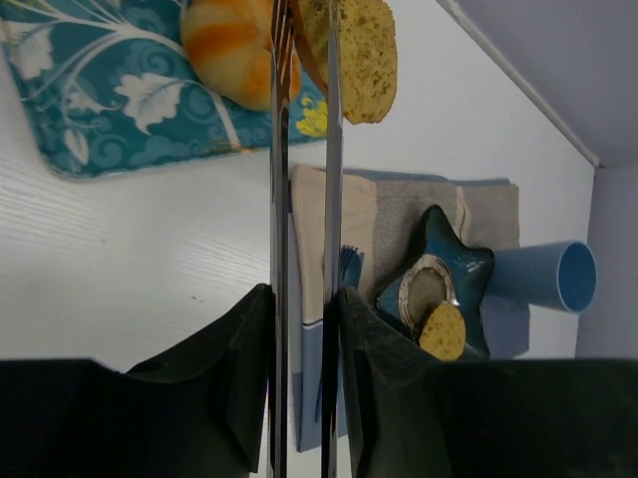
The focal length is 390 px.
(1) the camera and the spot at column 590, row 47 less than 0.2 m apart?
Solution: no
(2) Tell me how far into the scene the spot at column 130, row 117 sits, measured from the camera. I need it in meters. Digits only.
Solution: 0.293
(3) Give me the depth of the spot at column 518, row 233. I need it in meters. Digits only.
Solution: 0.597
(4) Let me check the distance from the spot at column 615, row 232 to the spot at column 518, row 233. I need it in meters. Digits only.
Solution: 0.367
